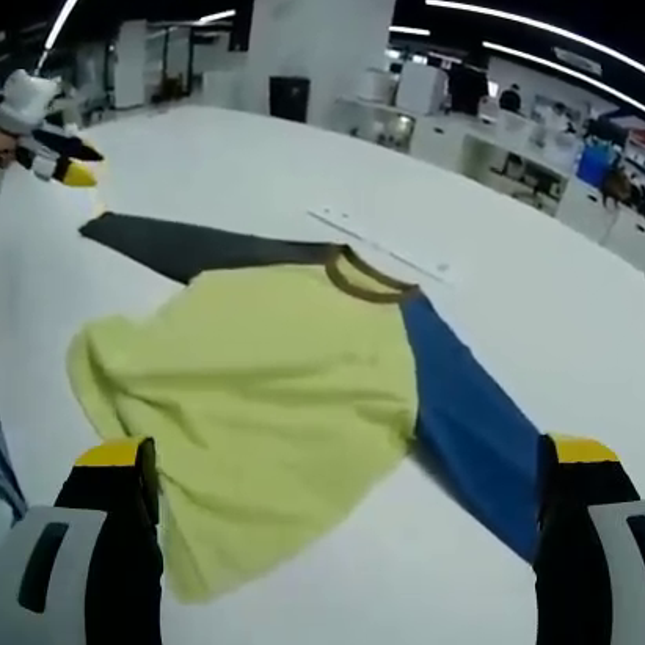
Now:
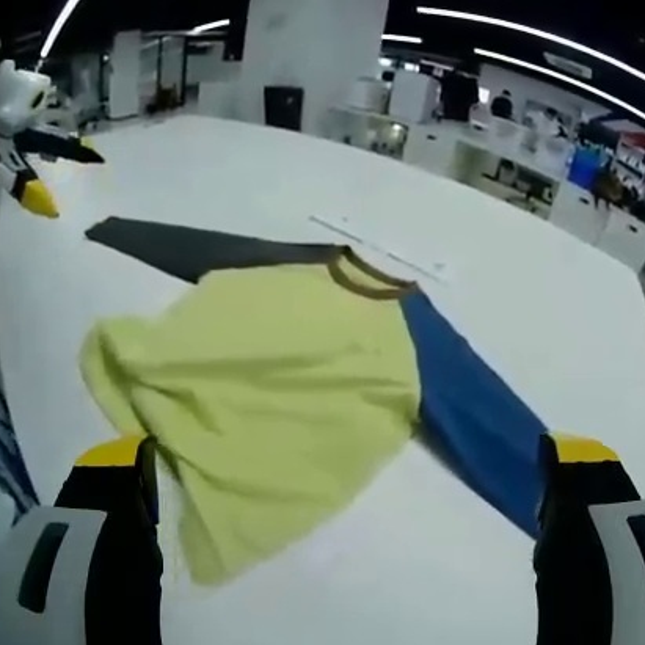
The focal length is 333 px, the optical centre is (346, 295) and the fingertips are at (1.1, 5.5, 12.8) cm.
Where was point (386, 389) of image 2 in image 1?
[382, 404]
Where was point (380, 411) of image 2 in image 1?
[374, 428]
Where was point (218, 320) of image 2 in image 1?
[208, 325]
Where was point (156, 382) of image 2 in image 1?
[142, 391]
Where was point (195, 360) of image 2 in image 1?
[182, 368]
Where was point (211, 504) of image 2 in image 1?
[193, 523]
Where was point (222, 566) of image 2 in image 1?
[205, 585]
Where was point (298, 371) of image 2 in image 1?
[290, 382]
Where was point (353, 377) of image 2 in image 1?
[347, 389]
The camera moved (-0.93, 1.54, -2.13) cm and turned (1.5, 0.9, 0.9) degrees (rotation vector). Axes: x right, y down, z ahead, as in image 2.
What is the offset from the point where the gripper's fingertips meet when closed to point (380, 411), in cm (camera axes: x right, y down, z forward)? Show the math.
Match in image 1: (374, 428)
Lens distortion: small
With the camera's turn undone = (374, 428) rotated by (-1.5, -0.9, -0.9) degrees = (371, 438)
Parallax in y = 438 - 411 = 27 px
Pixels from centre = 438 - 295 = 143 px
Depth = (focal length * move down - pixels from centre * move ahead) / parallax = (333 * 1.54 - 143 * (-2.13)) / 27 = (512.82 - (-304.59)) / 27 = 817.41 / 27 = 30.3 cm
Right of the camera ≈ 3.3 cm
Down from the camera ≈ 11.2 cm
From the fingertips = (right, down, depth) - fingertips = (3.3, 11.2, 30.3) - (1.1, 5.5, 12.8) = (2.2, 5.7, 17.5) cm
Would closing now pinch that exact spot? no
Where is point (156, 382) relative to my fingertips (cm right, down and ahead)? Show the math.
Match in image 1: (142, 391)
Lens distortion: too large to triangulate
Depth by eye ≈ 26.0 cm
Right of the camera ≈ -17.3 cm
Down from the camera ≈ 7.9 cm
From the fingertips = (right, down, depth) - fingertips = (-17.3, 7.9, 26.0) - (1.1, 5.5, 12.8) = (-18.4, 2.4, 13.2) cm
Would closing now pinch that exact spot? no
